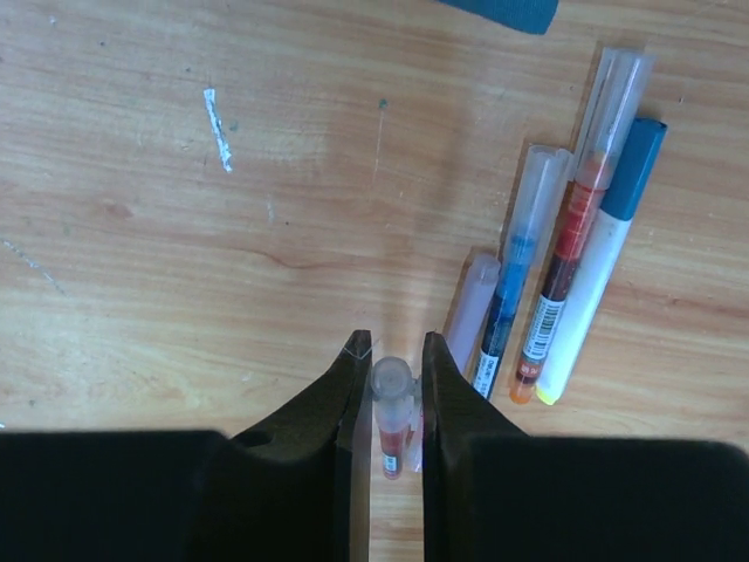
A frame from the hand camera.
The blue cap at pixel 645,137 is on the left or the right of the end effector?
right
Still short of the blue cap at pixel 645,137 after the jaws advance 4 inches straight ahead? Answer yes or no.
no
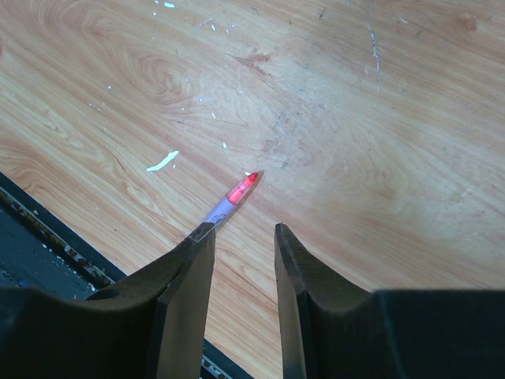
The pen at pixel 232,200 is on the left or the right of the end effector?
left
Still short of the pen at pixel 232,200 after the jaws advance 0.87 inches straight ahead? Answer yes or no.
yes
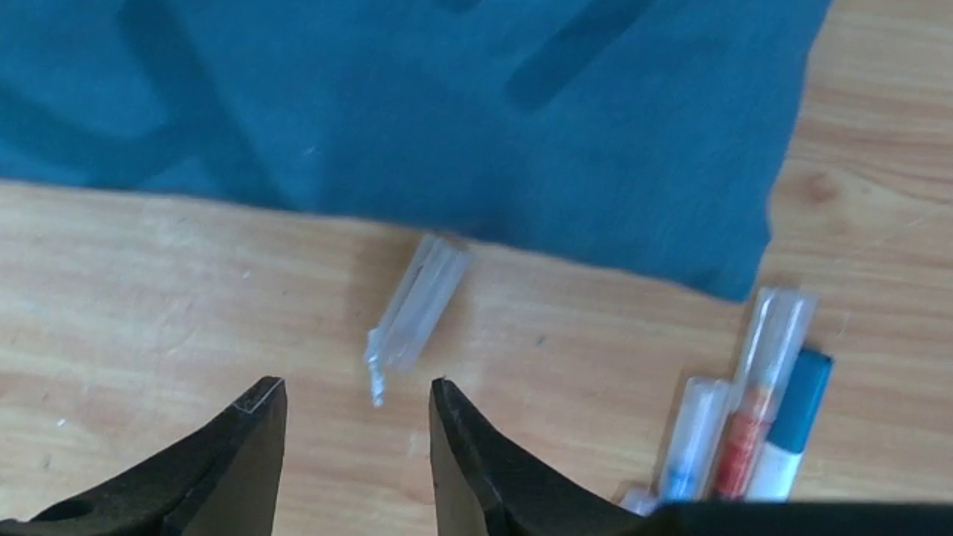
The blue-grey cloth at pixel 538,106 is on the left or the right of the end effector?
right
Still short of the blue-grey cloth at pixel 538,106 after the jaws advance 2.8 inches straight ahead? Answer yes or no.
no
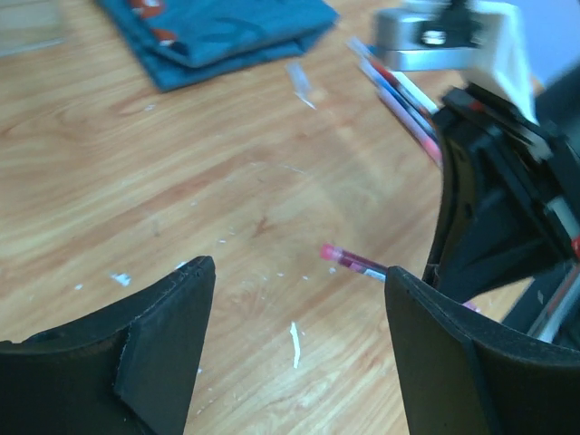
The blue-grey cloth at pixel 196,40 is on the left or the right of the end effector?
left
